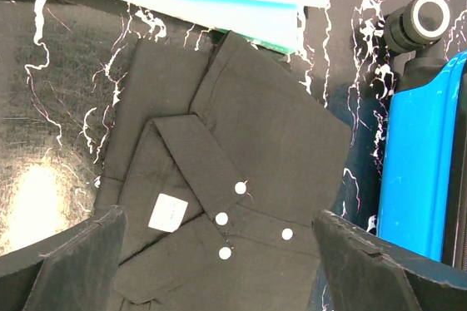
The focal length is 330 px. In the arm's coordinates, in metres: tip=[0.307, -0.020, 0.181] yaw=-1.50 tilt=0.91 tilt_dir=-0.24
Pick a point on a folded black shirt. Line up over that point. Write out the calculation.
Folded black shirt: pixel (231, 212)
Going straight down, the gripper lands at: (159, 192)
Gap right in the picture ≈ 0.070 m
Gap up in the picture ≈ -0.020 m
Picture right, in the arm's axes = (cos(yaw), sin(yaw)) = (cos(-1.50), sin(-1.50)) = (0.071, -0.997)
Picture up, in the arm's axes = (-sin(yaw), cos(yaw)) = (0.997, 0.071)
Move = gap right × picture right + gap up × picture up = 0.070 × (0.071, -0.997) + (-0.020) × (0.997, 0.071) = (-0.015, -0.071) m
Goal = tip + move = (0.307, -0.020) + (-0.015, -0.071) = (0.292, -0.091) m
Distance to move = √((-0.015)² + (-0.071)²) = 0.073 m
Already lined up (within 0.02 m)? 0.073 ≥ 0.02, so no
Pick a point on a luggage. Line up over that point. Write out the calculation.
Luggage: pixel (413, 179)
Going straight down, the gripper lands at: (159, 192)
Gap right in the picture ≈ 0.266 m
Gap up in the picture ≈ 0.014 m
Picture right, in the arm's axes = (cos(yaw), sin(yaw)) = (cos(-1.50), sin(-1.50)) = (0.071, -0.997)
Picture up, in the arm's axes = (-sin(yaw), cos(yaw)) = (0.997, 0.071)
Move = gap right × picture right + gap up × picture up = 0.266 × (0.071, -0.997) + 0.014 × (0.997, 0.071) = (0.033, -0.264) m
Goal = tip + move = (0.307, -0.020) + (0.033, -0.264) = (0.340, -0.284) m
Distance to move = √(0.033² + (-0.264)²) = 0.266 m
Already lined up (within 0.02 m)? 0.266 ≥ 0.02, so no
